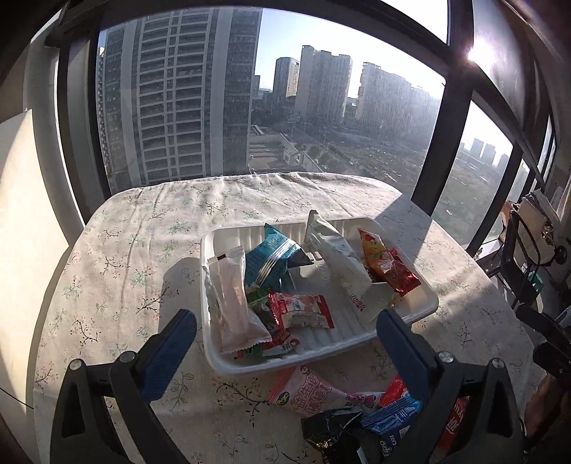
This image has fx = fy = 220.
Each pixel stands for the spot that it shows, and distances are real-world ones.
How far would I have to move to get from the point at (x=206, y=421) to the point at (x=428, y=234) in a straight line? 49.7 cm.
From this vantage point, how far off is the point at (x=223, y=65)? 36.1 cm.
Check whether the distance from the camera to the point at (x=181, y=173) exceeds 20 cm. Yes.
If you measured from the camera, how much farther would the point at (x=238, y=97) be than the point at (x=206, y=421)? 28.6 cm.
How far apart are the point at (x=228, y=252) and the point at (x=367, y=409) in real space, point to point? 21.5 cm.
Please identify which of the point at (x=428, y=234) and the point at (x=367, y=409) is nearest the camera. The point at (x=367, y=409).
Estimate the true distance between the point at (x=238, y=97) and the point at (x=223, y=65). 9.5 cm.
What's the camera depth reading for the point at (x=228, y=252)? 24.0 cm.
